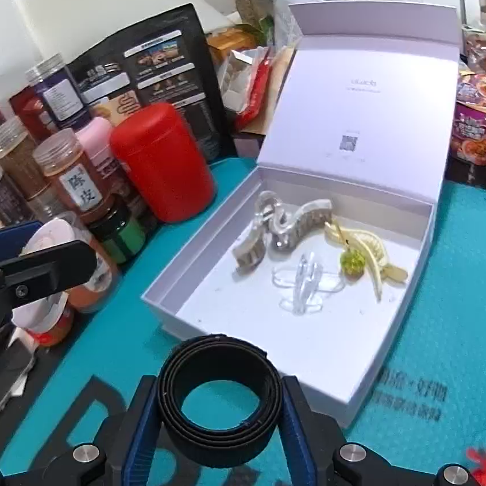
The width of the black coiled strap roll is 4.0 cm.
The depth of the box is 34.5 cm.
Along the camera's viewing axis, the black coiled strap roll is 12.0 cm out.
